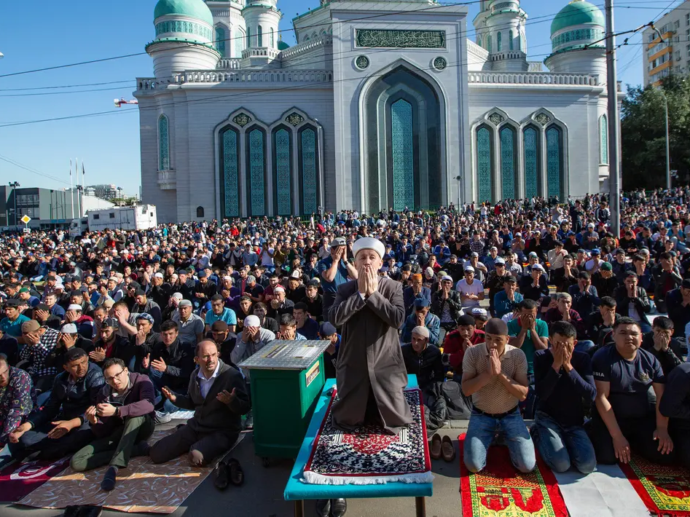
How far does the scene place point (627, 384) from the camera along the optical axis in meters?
4.07

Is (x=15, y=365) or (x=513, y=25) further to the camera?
(x=513, y=25)

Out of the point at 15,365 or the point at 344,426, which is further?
the point at 15,365

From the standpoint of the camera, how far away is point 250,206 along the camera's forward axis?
96.1ft

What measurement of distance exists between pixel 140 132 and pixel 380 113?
12.9 meters

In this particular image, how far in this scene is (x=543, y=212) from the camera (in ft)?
70.1

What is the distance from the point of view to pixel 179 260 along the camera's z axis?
44.0ft

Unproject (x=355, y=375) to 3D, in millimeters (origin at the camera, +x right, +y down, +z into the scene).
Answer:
(72, 789, 3693)

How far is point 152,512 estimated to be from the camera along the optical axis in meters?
3.93

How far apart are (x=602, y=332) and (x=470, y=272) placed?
280 centimetres

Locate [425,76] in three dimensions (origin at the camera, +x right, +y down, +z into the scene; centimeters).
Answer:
(420, -940, 2810)

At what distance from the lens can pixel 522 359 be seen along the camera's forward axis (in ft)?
13.7

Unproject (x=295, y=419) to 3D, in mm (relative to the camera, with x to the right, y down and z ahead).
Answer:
(-381, 1250, 4281)

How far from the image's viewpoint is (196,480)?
4.33m

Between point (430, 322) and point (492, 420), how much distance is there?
6.94 feet

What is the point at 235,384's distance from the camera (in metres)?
4.75

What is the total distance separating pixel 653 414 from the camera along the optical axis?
4.11m

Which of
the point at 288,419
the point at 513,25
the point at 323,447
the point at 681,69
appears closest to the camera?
the point at 323,447

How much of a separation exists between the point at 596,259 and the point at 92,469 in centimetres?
710

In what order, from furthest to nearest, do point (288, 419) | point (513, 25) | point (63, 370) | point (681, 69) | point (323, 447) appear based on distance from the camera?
point (681, 69) > point (513, 25) > point (63, 370) > point (288, 419) > point (323, 447)

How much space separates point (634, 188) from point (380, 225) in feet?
82.5

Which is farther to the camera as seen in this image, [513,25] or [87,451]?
[513,25]

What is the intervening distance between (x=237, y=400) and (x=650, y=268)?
22.2 feet
